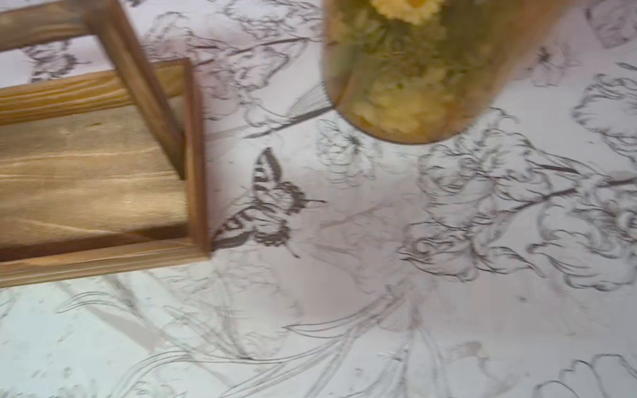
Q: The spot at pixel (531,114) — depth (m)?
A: About 0.321 metres from the camera.
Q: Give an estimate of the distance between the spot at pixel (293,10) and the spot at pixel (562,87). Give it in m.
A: My estimate is 0.236 metres.
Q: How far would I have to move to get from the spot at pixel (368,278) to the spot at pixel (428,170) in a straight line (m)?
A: The distance is about 0.094 metres.
